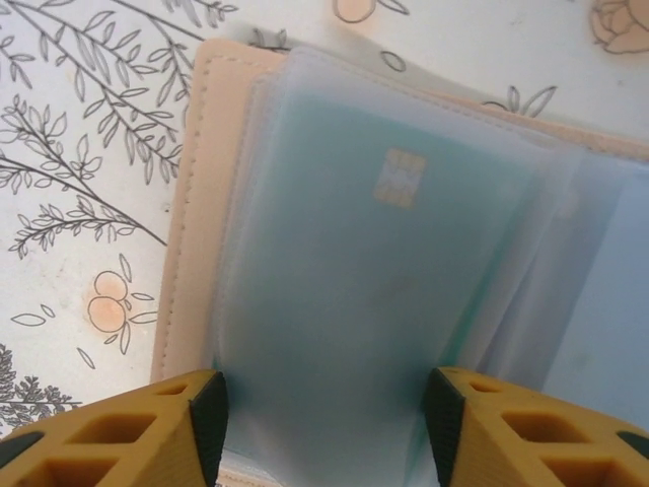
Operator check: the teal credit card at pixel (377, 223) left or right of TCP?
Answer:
Right.
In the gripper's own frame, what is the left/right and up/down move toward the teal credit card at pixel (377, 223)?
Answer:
0.4 inches to the right, then 1.5 inches up.
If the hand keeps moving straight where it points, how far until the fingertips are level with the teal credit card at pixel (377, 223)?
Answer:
0.4 inches.
